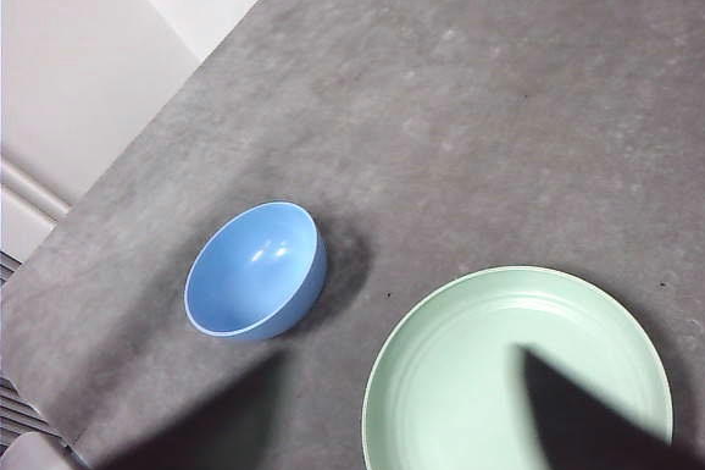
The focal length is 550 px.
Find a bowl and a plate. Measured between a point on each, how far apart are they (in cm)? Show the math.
Bowl: at (254, 270), depth: about 52.7 cm
Plate: at (476, 392), depth: about 38.3 cm
Difference across the image: about 20.6 cm
Depth difference = 52.7 - 38.3 = 14.4 cm
Total distance = sqrt(difference across the image^2 + depth difference^2) = sqrt(20.6^2 + 14.4^2) = 25.1 cm
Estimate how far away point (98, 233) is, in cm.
69.9
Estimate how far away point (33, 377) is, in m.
0.590
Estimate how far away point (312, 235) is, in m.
0.495
